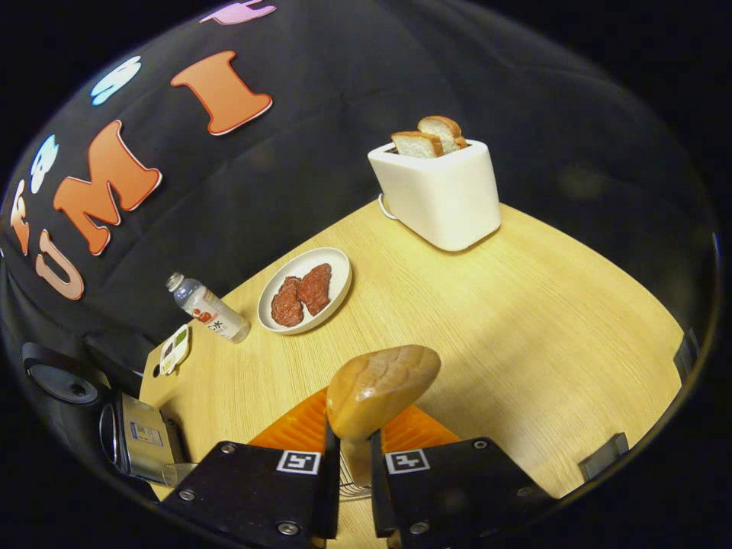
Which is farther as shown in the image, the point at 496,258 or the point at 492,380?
the point at 496,258

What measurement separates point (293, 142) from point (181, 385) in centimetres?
69.4

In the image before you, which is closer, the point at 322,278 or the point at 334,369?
the point at 334,369

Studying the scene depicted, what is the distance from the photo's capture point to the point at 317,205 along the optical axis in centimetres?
57.3

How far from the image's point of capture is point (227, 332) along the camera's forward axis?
1.293ft

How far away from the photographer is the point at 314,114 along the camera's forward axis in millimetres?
431

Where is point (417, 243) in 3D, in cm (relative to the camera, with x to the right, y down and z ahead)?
(8.6, -5.8, 39.9)

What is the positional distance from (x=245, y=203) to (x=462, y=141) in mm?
478

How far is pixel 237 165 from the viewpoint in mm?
441

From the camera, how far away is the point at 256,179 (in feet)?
1.573

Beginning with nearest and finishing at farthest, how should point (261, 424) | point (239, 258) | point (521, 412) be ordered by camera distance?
point (521, 412)
point (261, 424)
point (239, 258)

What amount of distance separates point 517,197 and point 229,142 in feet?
2.503

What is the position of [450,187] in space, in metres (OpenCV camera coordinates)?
(0.098, -0.113, 0.255)

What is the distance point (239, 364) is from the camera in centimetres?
37.3

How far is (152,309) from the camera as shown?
1.791 feet

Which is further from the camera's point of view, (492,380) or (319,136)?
(319,136)

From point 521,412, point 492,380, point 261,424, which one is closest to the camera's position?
point 521,412

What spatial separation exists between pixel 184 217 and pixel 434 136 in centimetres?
56.2

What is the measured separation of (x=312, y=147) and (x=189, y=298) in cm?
44.1

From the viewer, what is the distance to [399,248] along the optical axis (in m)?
0.409

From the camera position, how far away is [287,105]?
1.298 feet

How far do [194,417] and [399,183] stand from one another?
0.602 meters

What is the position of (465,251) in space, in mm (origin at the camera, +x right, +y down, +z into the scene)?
(148, -39, 340)
